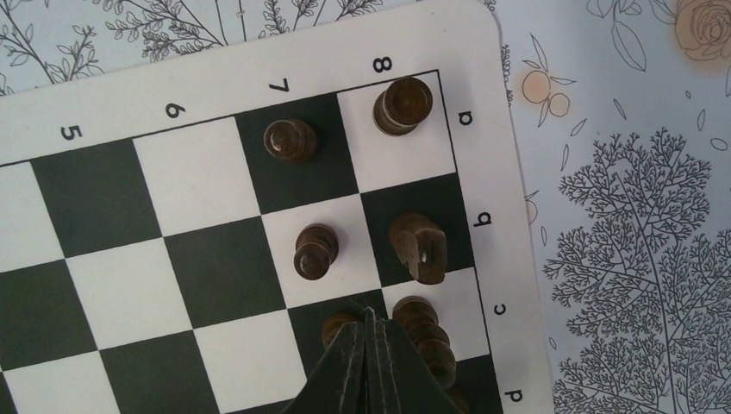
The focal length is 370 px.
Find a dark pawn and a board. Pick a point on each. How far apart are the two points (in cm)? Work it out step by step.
Dark pawn: at (290, 138), depth: about 10.8 cm
Board: at (163, 315), depth: about 14.0 cm
Gap in the image plane: about 8.2 cm
Depth gap = 14.0 - 10.8 = 3.2 cm
Straight-line distance = sqrt(gap in the image plane^2 + depth gap^2) = sqrt(8.2^2 + 3.2^2) = 8.8 cm
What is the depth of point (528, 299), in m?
0.145
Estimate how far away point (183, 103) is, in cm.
12.9
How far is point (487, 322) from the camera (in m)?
0.146
